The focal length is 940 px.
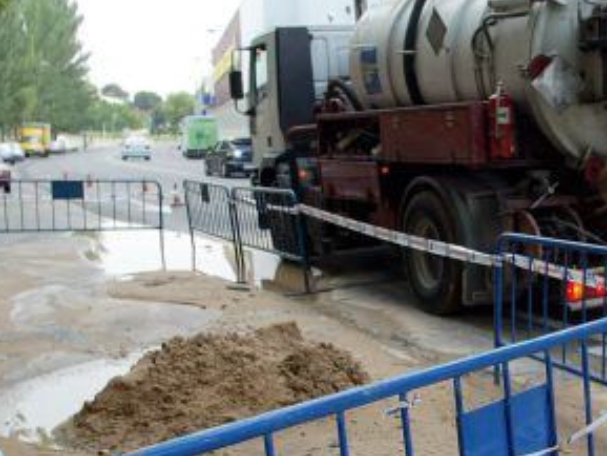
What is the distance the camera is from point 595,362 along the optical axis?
6305 mm

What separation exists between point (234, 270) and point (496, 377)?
23.4ft

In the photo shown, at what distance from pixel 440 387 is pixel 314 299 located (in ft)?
12.7

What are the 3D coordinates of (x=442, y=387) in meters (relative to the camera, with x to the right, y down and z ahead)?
(0.93, 1.08, 6.25)

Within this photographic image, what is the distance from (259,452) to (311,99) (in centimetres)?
776

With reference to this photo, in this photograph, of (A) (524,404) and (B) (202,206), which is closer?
(A) (524,404)

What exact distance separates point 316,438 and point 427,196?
156 inches

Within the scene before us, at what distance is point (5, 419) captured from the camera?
6.26 meters

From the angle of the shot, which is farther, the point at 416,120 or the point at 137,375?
the point at 416,120

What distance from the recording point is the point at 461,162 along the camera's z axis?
26.3 ft

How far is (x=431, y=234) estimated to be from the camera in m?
8.78

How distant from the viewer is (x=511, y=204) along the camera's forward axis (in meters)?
7.80

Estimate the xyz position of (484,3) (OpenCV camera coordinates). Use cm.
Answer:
(158, -196, 820)

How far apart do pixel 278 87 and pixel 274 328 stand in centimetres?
594

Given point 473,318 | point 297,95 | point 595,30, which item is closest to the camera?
point 595,30

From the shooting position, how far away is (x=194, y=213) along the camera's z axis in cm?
1728

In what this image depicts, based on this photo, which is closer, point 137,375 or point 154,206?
point 137,375

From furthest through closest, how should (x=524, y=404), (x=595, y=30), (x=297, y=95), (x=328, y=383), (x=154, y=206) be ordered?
(x=154, y=206), (x=297, y=95), (x=595, y=30), (x=328, y=383), (x=524, y=404)

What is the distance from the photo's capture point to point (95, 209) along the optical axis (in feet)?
69.9

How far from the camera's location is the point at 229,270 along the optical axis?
1237 centimetres

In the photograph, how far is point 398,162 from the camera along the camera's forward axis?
925cm

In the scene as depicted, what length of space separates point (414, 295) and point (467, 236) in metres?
1.44

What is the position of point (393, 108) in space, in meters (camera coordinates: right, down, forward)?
(0.93, -1.22, 9.68)
